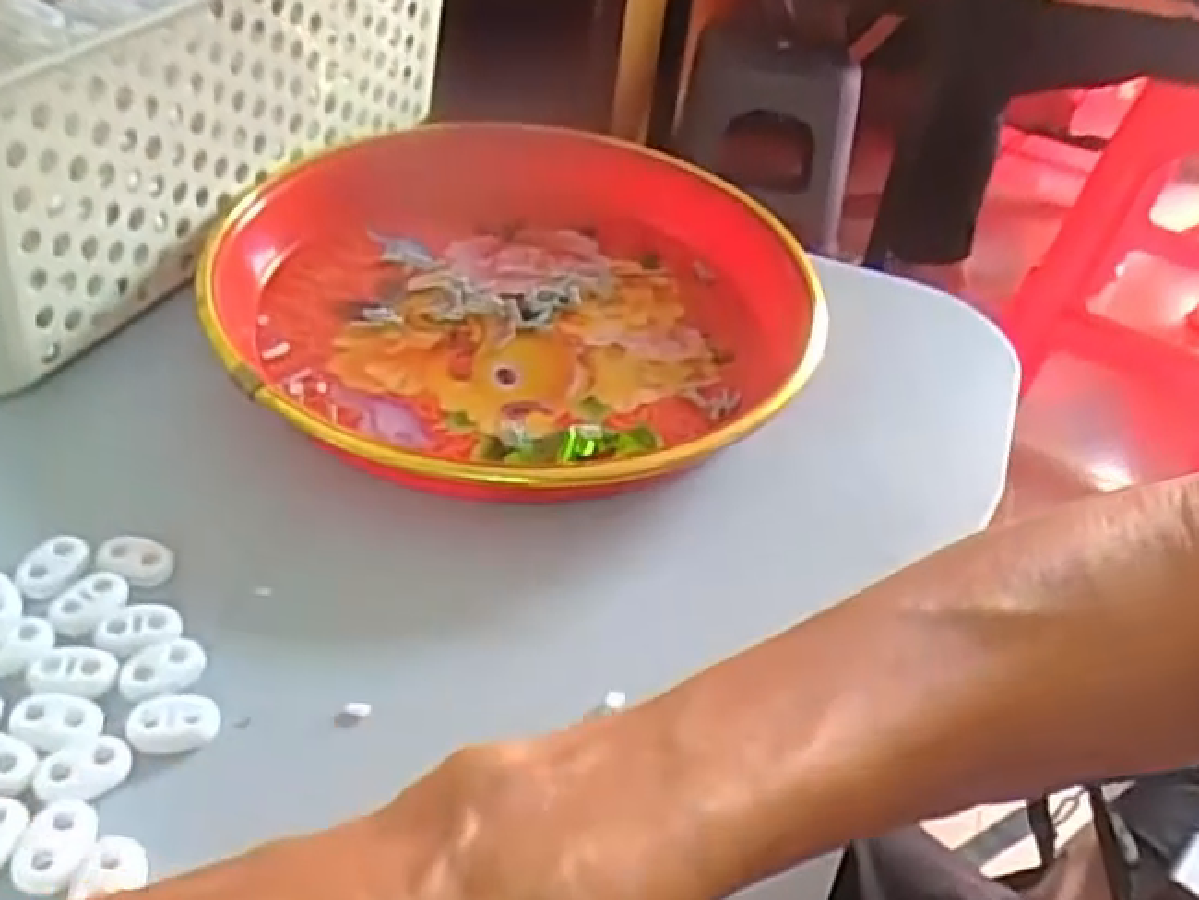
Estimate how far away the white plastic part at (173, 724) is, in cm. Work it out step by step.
Edge pixels: (124, 729), (221, 720)
Physical size ~ 2.5 cm
Apparent size = sqrt((221 - 124)**2 + (729 - 720)**2) = 97 px
Focal length ~ 1140 px
Depth = focal length * physical size / apparent size = 1140 * 2.5 / 97 = 29.4 cm
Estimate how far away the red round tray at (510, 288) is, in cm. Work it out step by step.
Edge pixels: (198, 311), (827, 311)
Physical size ~ 22.8 cm
Apparent size = 827 - 198 = 629 px
Depth = focal length * physical size / apparent size = 1140 * 22.8 / 629 = 41.3 cm
